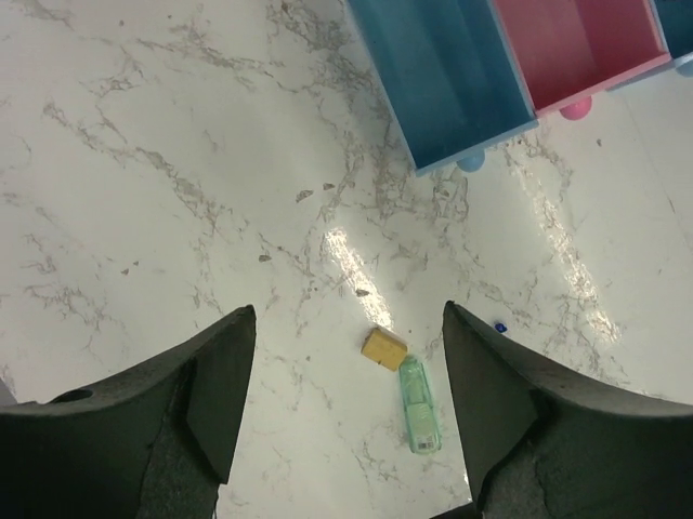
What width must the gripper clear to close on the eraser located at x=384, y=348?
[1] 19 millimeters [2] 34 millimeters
[2]
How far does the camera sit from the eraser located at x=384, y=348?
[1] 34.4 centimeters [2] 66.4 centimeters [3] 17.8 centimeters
[1]
